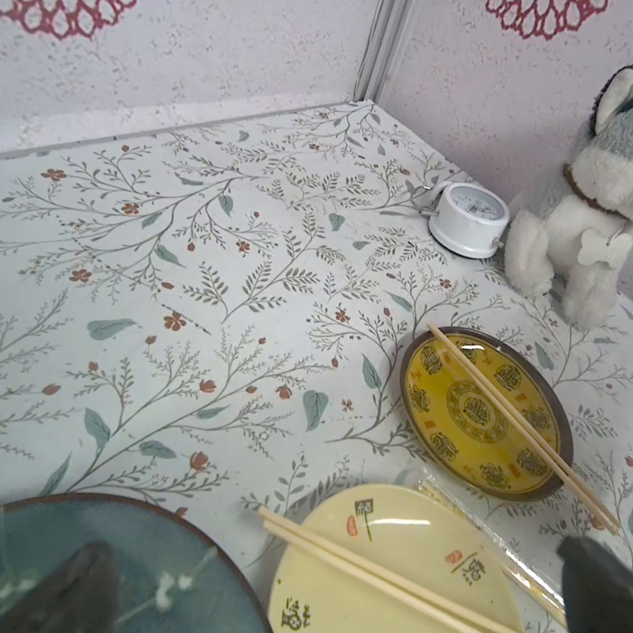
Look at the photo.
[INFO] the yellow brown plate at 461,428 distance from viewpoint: 15 inches
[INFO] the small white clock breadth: 3 inches
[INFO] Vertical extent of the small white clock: 2 inches
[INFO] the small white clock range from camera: 20 inches
